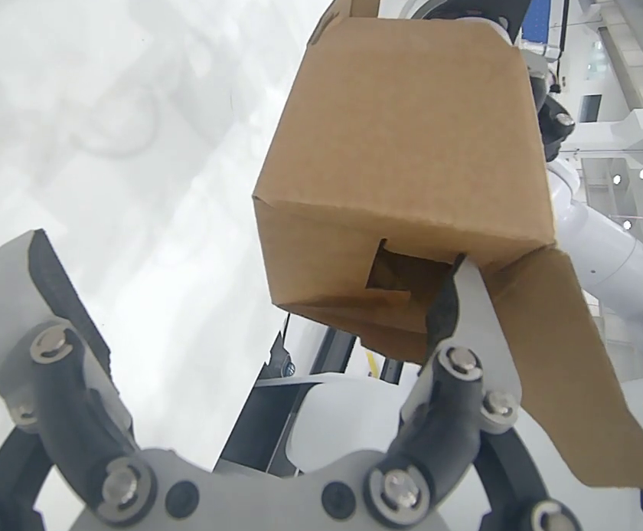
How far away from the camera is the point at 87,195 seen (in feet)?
0.726

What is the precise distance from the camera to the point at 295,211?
0.109m

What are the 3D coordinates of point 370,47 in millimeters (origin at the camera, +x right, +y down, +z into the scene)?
(20, -84, 139)

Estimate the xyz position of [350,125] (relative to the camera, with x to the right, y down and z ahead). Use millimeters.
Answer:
(9, -45, 118)

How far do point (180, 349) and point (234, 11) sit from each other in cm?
33.4

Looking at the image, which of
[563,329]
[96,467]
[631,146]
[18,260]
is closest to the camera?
[96,467]

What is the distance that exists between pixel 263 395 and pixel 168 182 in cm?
63.4

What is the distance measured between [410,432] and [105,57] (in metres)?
0.276

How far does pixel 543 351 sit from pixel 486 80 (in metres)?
0.089

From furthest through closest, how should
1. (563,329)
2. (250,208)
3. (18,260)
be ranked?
(250,208) → (563,329) → (18,260)

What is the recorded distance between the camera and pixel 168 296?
30.7 cm

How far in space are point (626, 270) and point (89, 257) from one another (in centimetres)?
60.1

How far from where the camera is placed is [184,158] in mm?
304

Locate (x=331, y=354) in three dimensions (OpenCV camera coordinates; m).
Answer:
(0.056, 0.512, 2.193)

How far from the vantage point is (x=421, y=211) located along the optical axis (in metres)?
0.105

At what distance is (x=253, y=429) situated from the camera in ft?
2.444

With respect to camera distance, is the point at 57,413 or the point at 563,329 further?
the point at 563,329

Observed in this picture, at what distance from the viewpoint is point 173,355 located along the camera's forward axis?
1.060 ft

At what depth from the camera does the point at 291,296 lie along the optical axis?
15.6 centimetres

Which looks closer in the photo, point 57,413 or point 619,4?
point 57,413

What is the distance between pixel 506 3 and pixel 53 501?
425 mm

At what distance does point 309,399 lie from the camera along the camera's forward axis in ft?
2.151

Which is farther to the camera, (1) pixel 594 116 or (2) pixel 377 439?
(1) pixel 594 116
